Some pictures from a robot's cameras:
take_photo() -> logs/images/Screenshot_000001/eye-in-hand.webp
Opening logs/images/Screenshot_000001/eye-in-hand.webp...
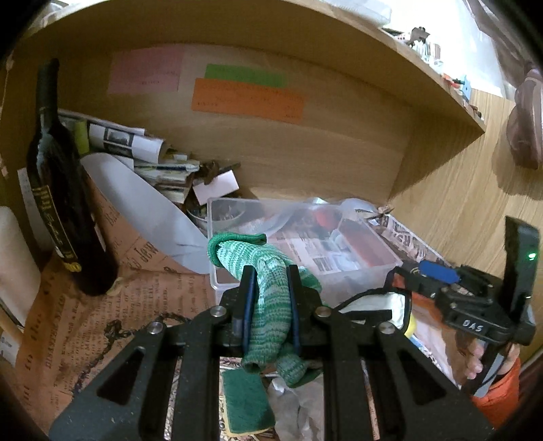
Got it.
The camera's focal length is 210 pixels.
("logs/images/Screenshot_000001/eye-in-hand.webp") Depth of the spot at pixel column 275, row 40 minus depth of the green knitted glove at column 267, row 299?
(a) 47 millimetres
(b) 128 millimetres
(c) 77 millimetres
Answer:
(b) 128 millimetres
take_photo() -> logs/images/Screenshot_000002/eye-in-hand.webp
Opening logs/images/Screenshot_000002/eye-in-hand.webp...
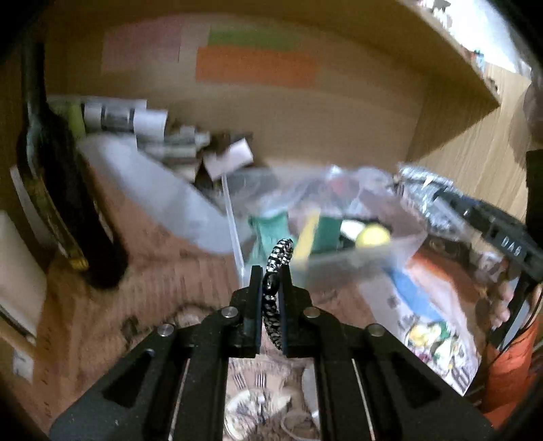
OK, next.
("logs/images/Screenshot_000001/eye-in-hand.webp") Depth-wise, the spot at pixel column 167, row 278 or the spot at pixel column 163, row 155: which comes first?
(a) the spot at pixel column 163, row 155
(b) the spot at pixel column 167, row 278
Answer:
(b) the spot at pixel column 167, row 278
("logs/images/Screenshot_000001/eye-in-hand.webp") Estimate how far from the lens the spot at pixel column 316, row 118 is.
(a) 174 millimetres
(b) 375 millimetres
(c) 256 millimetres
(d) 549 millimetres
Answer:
(b) 375 millimetres
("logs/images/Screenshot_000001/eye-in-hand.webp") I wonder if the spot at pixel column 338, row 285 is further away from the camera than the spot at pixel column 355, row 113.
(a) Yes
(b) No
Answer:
(b) No
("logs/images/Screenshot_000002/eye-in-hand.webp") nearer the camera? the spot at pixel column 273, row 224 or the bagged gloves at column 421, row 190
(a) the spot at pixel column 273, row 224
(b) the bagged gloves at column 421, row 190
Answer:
(b) the bagged gloves at column 421, row 190
